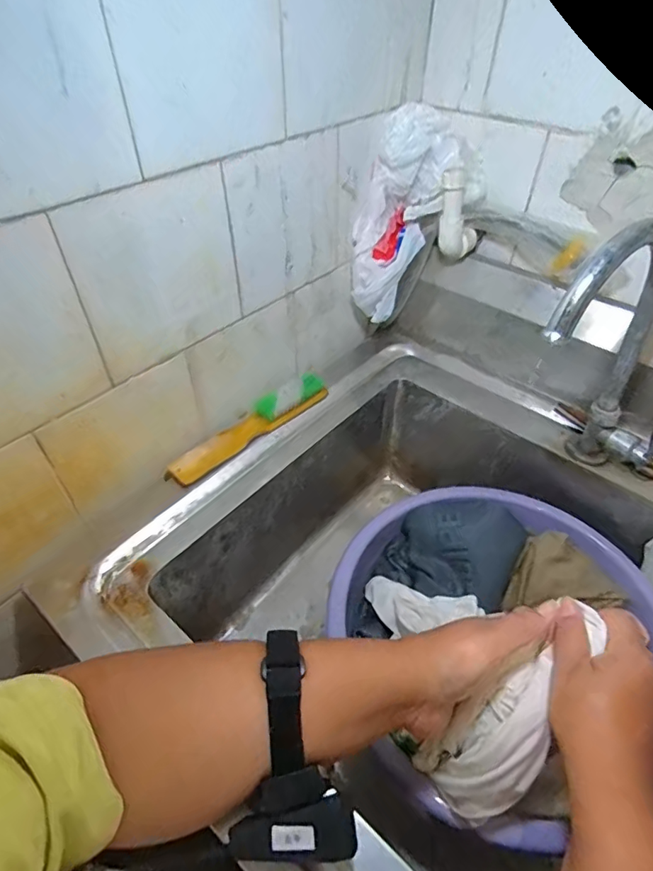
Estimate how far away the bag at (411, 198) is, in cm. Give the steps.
Opposite edges: (469, 146), (351, 296)
Actual span across the line of sight: about 22.3 cm
Apparent span = sqrt((469 - 351)^2 + (296 - 146)^2) = 191 px
Focal length: about 490 px
Depth = focal length * actual span / apparent span = 490 * 22.3 / 191 = 57.2 cm
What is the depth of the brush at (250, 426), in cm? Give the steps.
Opposite edges: (166, 478), (321, 378)
Actual span across the line of sight: about 20.8 cm
Apparent span = sqrt((321 - 166)^2 + (478 - 378)^2) = 184 px
Depth = focal length * actual span / apparent span = 490 * 20.8 / 184 = 55.4 cm
